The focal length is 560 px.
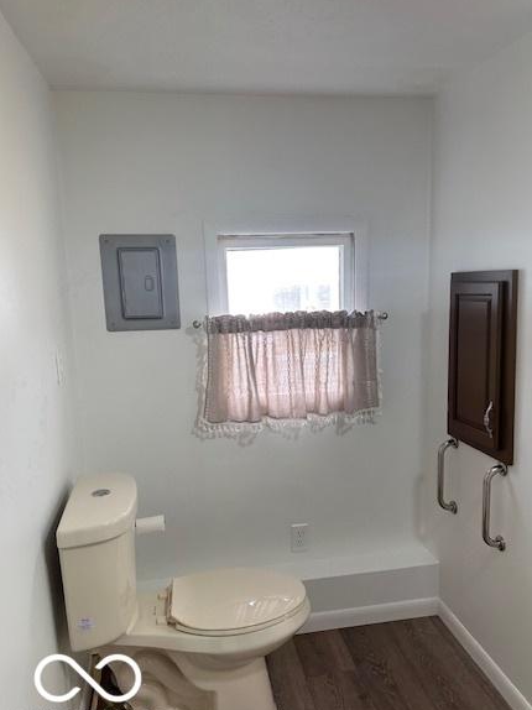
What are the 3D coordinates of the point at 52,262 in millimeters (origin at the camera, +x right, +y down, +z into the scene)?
(-748, -322, 1995)

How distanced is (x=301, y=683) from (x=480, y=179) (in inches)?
80.1

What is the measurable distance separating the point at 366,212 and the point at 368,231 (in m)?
0.08

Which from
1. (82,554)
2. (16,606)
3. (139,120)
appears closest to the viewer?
(16,606)

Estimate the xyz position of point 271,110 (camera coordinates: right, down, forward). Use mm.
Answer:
(23, -1002, 2338)

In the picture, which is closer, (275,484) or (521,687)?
(521,687)

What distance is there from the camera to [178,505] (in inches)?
97.7

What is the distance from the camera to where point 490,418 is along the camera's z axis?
6.52 feet

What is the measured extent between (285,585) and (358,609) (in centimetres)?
69

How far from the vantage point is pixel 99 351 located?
2352 mm

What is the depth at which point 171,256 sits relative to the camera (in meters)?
2.34

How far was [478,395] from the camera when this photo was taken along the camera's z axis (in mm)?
2077

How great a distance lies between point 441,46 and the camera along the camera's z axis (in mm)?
1856

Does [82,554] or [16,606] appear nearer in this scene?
[16,606]

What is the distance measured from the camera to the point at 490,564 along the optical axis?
2.11 metres

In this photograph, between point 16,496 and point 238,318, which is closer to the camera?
point 16,496

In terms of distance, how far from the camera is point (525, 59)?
1786 millimetres

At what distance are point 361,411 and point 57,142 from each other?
1.66m

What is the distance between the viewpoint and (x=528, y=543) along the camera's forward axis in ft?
6.12

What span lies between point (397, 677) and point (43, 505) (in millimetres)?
1514

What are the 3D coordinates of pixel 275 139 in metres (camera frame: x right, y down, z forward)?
(0.04, -0.89, 2.36)

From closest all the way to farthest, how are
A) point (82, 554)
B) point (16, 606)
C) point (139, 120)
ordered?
point (16, 606), point (82, 554), point (139, 120)

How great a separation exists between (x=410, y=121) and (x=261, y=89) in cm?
66
